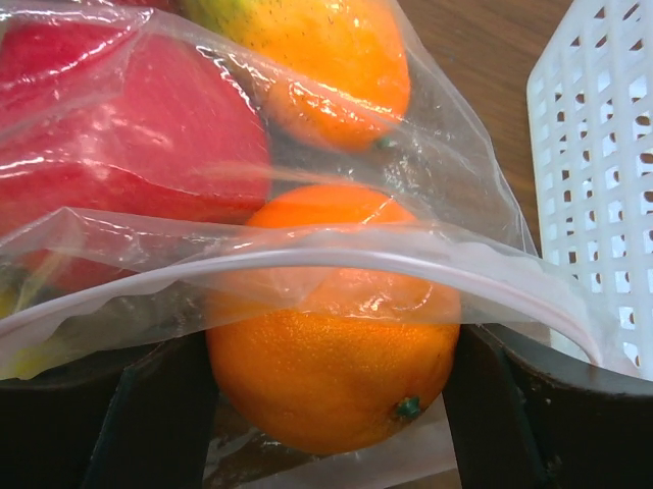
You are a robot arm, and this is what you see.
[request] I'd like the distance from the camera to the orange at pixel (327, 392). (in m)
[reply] 0.096
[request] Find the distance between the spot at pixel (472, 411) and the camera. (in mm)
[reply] 102
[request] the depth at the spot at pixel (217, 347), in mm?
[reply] 103
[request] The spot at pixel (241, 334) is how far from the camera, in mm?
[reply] 99
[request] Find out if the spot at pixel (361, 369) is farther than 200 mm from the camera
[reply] No
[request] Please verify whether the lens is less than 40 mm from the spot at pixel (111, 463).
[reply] No
